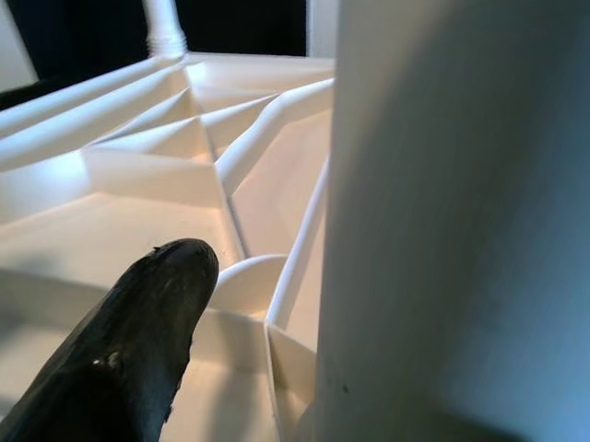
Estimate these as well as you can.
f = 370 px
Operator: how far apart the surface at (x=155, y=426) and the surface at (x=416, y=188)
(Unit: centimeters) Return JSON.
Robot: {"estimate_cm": 5.9}
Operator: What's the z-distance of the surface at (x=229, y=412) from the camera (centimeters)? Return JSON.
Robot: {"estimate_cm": 11.8}
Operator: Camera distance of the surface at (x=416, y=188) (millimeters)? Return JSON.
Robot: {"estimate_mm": 52}
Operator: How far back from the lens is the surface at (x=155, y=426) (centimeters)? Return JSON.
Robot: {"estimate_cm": 6.4}
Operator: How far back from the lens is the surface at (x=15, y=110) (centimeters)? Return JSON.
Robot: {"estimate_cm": 30.0}
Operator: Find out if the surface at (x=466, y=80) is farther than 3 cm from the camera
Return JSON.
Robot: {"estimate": true}
